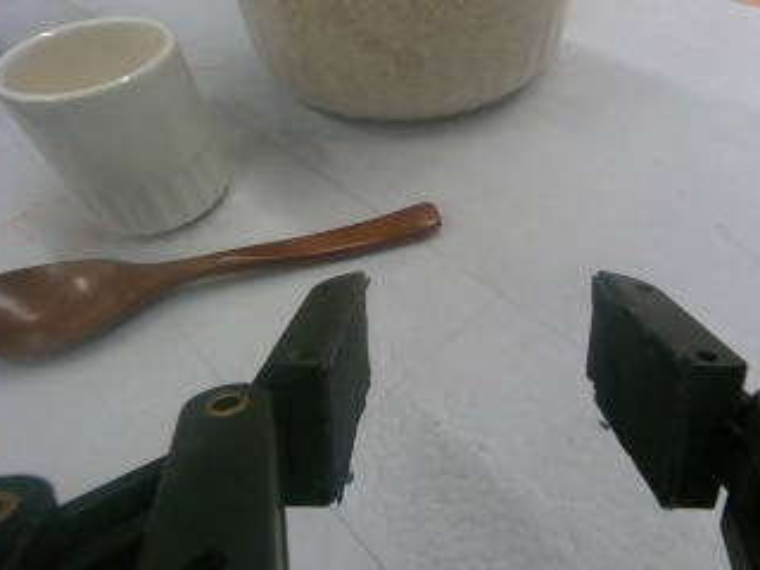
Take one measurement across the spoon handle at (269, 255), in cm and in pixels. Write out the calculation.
Real span ≈ 10.8 cm
Edge pixels: (170, 279), (441, 216)
Span in the image = √((441 - 170)² + (279 - 216)²) = 278 px
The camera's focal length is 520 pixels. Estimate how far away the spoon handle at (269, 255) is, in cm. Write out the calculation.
Distance from the camera = focal length × real span / span in the image = 520 × 10.8 / 278 = 20.2 cm
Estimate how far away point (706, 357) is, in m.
0.070
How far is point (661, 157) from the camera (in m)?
0.240
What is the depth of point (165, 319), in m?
0.193
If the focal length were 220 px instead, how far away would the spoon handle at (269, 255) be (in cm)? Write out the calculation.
Distance from the camera = focal length × real span / span in the image = 220 × 10.8 / 278 = 8.5 cm
